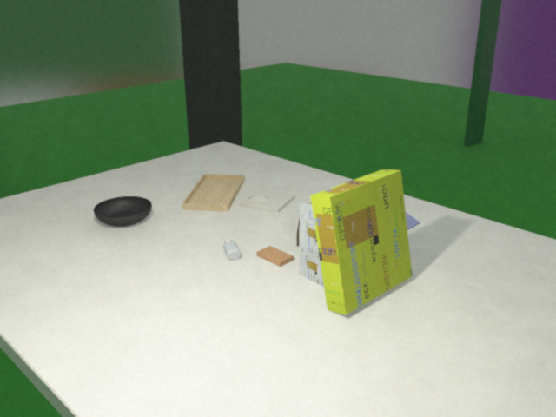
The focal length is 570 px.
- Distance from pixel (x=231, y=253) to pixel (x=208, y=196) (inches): 11.6
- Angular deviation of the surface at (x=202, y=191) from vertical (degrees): 89
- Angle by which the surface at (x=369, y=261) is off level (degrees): 77
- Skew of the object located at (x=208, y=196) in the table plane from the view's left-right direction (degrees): 83
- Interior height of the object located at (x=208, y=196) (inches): 0.4
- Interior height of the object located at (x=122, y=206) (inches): 1.0
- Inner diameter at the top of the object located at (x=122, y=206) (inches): 4.2
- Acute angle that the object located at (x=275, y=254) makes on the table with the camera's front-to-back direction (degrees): 45
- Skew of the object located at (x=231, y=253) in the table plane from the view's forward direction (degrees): 16
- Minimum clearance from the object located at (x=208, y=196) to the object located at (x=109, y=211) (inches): 2.5
